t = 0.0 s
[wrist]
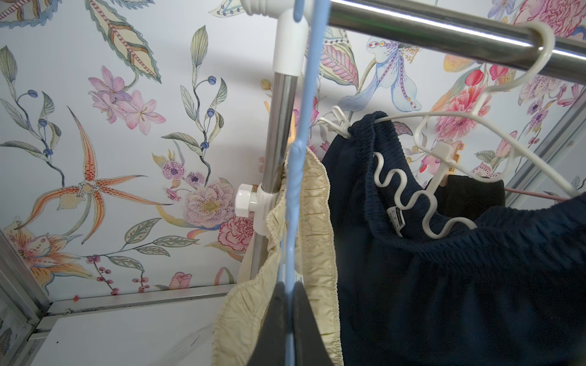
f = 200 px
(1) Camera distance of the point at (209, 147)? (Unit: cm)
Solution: 36.8cm
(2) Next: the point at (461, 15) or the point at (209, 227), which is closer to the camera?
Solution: the point at (461, 15)
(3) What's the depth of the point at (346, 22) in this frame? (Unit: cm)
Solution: 13.5cm
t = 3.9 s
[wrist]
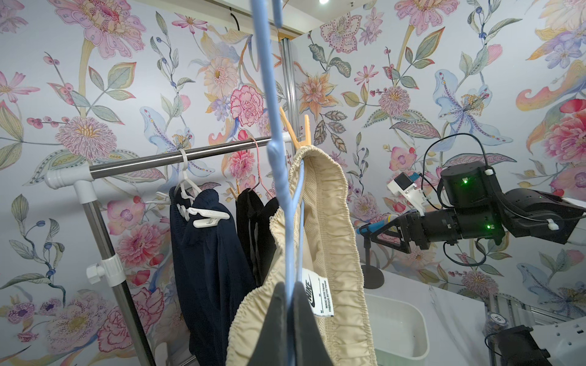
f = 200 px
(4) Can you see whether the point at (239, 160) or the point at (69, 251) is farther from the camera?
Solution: the point at (239, 160)
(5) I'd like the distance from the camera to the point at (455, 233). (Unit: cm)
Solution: 37.6cm
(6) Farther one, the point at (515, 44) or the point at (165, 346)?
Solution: the point at (165, 346)
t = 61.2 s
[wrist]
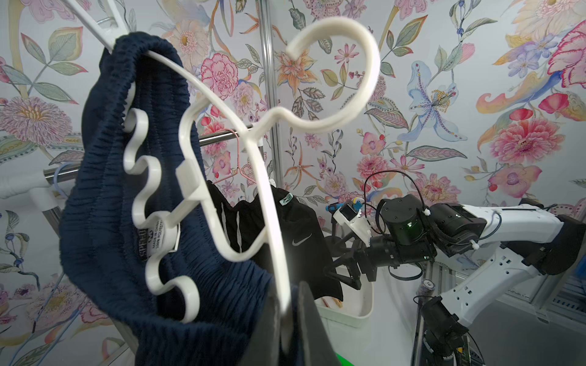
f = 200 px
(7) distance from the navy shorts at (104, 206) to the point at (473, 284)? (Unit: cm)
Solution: 69.1cm
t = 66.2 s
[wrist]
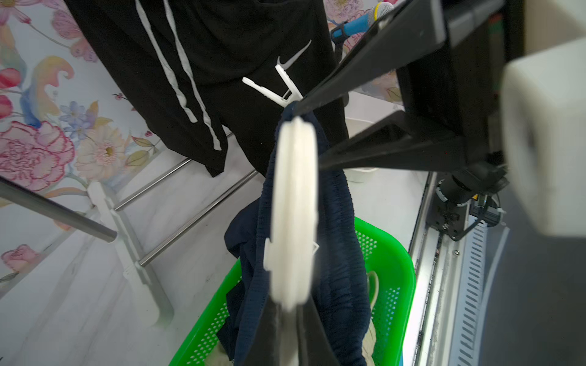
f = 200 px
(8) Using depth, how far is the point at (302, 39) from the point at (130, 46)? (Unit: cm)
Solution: 27.9cm
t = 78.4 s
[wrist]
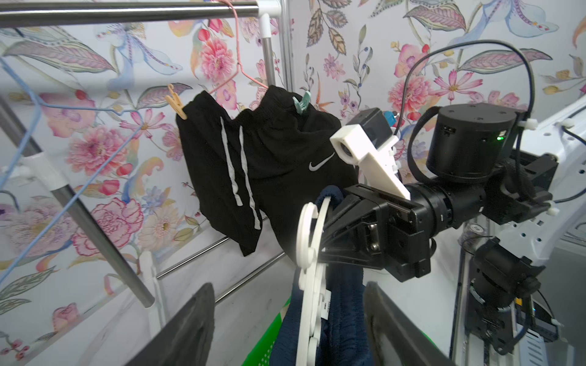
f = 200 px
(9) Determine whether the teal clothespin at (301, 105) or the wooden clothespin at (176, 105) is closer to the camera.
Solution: the teal clothespin
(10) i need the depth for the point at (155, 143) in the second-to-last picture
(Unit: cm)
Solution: 64.4cm
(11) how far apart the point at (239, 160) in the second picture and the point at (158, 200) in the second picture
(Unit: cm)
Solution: 30.5cm
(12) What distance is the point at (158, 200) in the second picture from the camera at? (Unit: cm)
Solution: 60.0cm
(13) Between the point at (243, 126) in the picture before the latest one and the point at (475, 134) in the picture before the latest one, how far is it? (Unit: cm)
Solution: 39.1cm
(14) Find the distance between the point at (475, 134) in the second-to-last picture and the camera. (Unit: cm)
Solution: 10.1cm
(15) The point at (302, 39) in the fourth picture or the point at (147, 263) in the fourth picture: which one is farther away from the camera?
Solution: the point at (147, 263) in the fourth picture
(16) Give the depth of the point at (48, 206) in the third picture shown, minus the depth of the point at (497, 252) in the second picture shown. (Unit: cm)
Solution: -31.7cm
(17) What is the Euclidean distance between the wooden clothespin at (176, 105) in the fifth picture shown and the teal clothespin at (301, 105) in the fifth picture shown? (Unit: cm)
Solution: 29.8cm
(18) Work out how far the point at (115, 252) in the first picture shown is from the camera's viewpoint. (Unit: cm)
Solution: 42.8cm
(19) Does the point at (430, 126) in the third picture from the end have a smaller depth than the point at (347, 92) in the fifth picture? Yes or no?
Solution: yes
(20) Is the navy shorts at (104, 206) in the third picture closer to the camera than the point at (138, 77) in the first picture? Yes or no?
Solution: yes
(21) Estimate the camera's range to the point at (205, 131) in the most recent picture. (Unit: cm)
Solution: 46.3cm
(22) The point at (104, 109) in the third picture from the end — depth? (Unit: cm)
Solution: 14.0cm
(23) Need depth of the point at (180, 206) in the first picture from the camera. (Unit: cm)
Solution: 41.4cm
